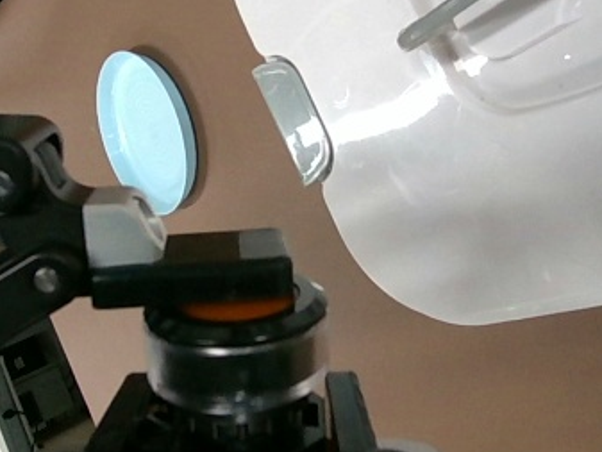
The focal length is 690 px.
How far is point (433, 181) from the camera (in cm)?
29.2
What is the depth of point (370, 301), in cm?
57.2
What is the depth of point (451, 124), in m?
0.278
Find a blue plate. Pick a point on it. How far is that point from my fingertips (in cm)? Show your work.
Where the fingertips would meet: at (240, 408), depth ≈ 16.4 cm
Blue plate: at (145, 118), depth ≈ 75.2 cm
Forward = object depth − fingertip depth = 75.2 − 16.4 = 58.8 cm
Right of the fingertips ≈ -14.2 cm
Down from the fingertips ≈ -10.1 cm
Total distance = √(forward² + right² + down²) = √(58.8² + (-14.2)² + (-10.1)²) = 61.3 cm
